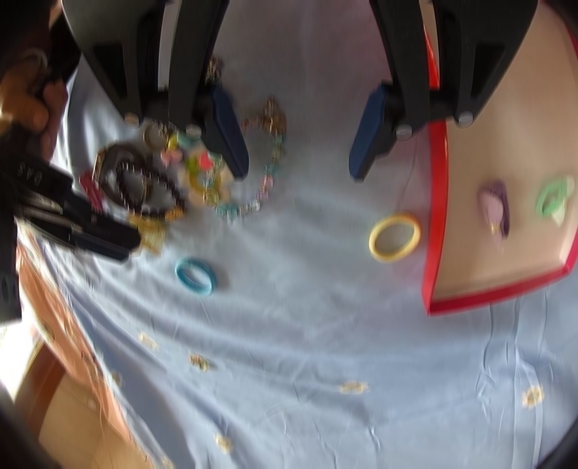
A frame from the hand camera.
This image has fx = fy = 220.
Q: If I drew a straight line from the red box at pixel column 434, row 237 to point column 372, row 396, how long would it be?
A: 27.3 centimeters.
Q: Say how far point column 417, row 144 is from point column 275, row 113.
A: 8.7 centimeters.
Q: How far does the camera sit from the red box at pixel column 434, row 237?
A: 12.9 centimeters.
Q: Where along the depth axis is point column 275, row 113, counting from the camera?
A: 11.5 centimeters.
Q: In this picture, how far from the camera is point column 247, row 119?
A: 11.7 centimeters.
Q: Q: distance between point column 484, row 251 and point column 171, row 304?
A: 29.9 centimeters.
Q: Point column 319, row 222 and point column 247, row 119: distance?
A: 8.1 centimeters.
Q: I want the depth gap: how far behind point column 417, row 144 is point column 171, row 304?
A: 8.1 centimeters.
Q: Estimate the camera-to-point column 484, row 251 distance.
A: 13.7 centimeters.
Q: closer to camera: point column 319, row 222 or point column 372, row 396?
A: Point column 319, row 222.
